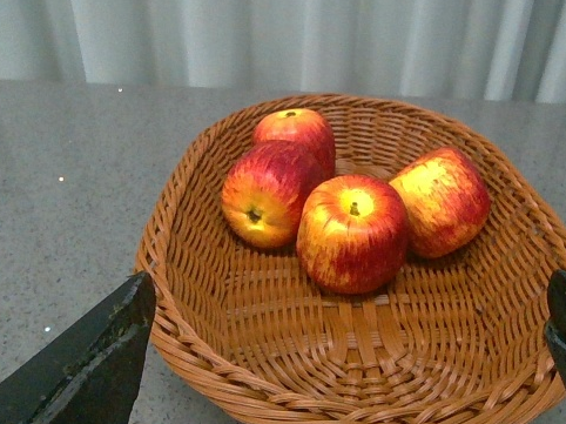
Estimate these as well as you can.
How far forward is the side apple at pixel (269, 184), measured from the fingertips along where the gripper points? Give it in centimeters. 18.0 centimeters forward.
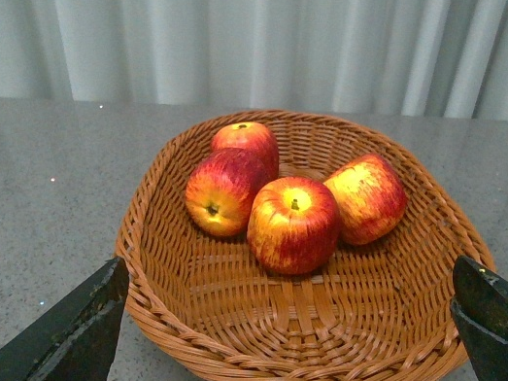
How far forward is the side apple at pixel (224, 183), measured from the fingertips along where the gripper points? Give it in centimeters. 18.2 centimeters forward.
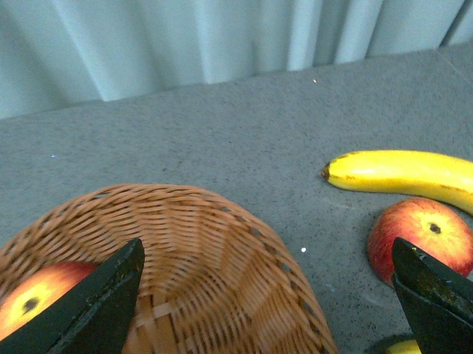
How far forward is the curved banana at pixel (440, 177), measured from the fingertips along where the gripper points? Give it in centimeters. 15.5 centimeters forward.
